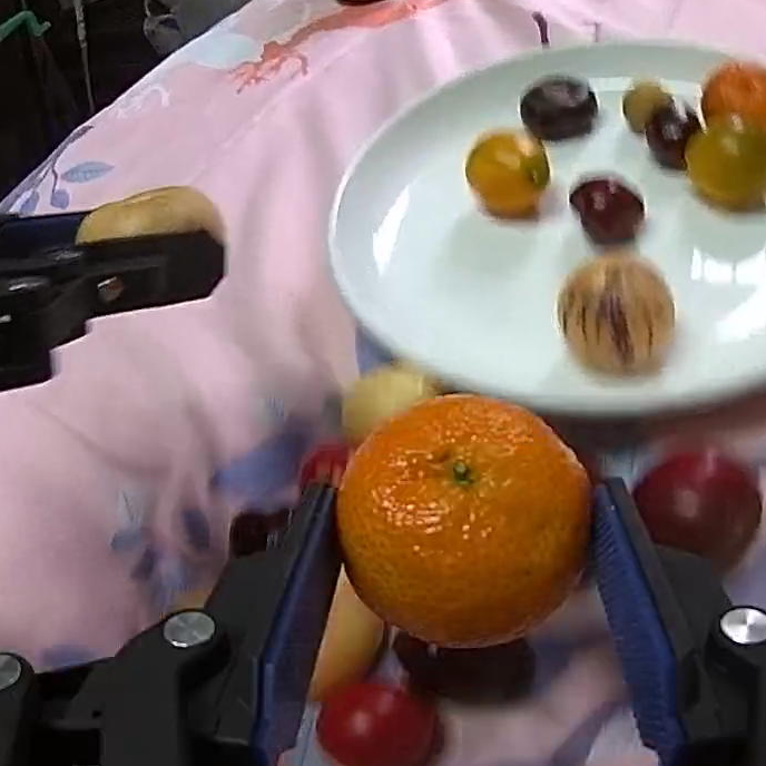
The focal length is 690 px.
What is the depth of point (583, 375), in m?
0.251
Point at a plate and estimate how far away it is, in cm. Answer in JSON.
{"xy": [452, 287], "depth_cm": 29.9}
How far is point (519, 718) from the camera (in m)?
0.177
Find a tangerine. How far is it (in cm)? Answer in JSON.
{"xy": [464, 503], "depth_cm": 10.7}
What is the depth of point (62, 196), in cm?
45.2
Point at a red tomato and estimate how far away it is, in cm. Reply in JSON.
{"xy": [377, 729], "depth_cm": 16.1}
